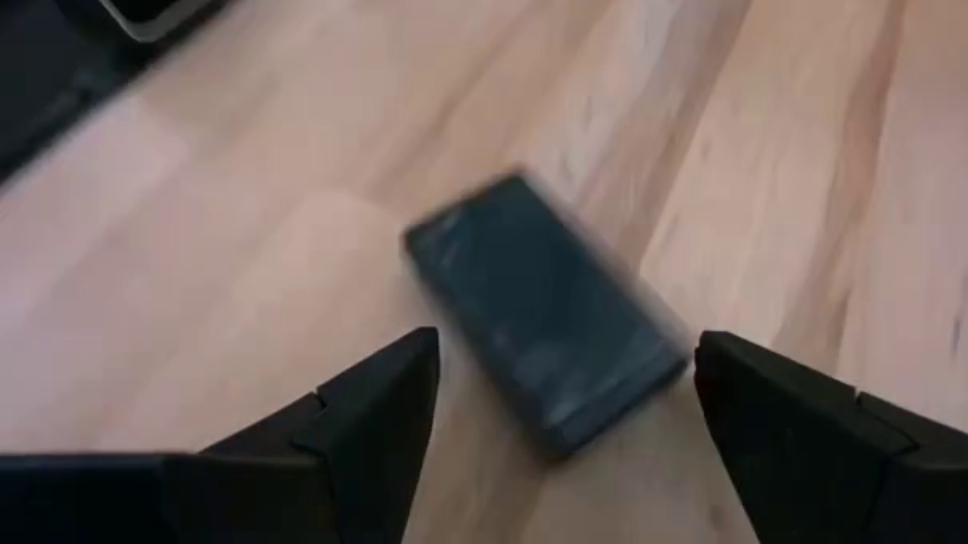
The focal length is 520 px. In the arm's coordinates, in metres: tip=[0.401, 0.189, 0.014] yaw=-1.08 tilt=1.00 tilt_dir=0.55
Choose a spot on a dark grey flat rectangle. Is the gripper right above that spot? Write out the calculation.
Dark grey flat rectangle: at (544, 349)
Going straight down, the gripper lands at: (565, 346)
Offset right in the image ≈ -0.005 m
Offset up in the image ≈ -0.004 m
Image right, in the arm's axes = (cos(yaw), sin(yaw)) = (cos(-1.08), sin(-1.08)) = (0.471, -0.882)
Image up, in the arm's axes = (-sin(yaw), cos(yaw)) = (0.882, 0.471)
Move = offset right × image right + offset up × image up = -0.005 × (0.471, -0.882) + (-0.004) × (0.882, 0.471) = (-0.006, 0.003) m
Goal = tip + move = (0.401, 0.189) + (-0.006, 0.003) = (0.395, 0.192) m
Distance to move = √((-0.006)² + 0.003²) = 0.007 m
Lined up (within 0.02 m)? 0.007 < 0.02, so yes
